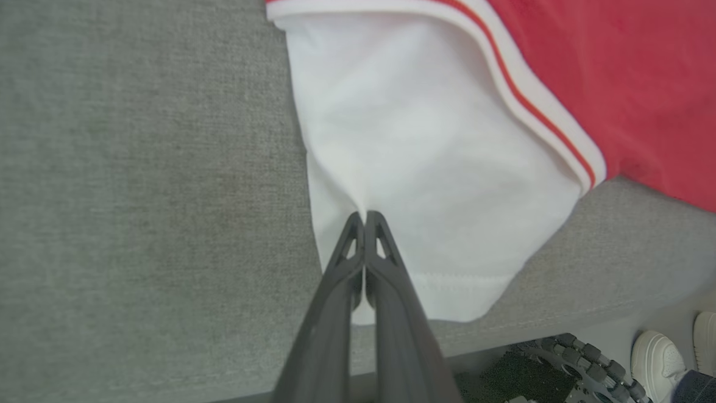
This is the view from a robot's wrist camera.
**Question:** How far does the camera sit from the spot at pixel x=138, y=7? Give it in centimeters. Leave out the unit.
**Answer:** 8

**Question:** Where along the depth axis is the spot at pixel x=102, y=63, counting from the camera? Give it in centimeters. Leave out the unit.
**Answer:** 8

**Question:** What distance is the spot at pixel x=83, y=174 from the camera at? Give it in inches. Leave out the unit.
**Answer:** 3

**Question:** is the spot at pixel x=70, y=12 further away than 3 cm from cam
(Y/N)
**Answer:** Y

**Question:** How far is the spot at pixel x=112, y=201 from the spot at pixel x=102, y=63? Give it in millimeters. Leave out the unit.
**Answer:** 40

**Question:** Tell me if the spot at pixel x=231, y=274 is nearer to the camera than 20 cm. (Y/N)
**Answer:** Y

